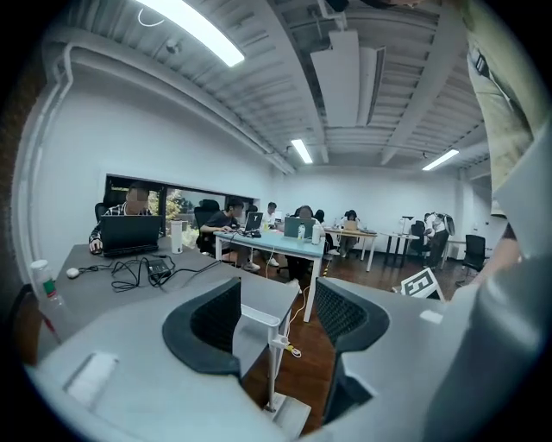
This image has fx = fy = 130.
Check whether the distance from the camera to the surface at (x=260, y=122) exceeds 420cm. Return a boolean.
False

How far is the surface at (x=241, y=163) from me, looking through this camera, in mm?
3088mm

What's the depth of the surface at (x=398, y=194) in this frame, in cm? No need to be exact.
285cm

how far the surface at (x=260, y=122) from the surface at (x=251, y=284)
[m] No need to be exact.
3.05m

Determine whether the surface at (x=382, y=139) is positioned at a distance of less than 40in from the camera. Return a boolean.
False

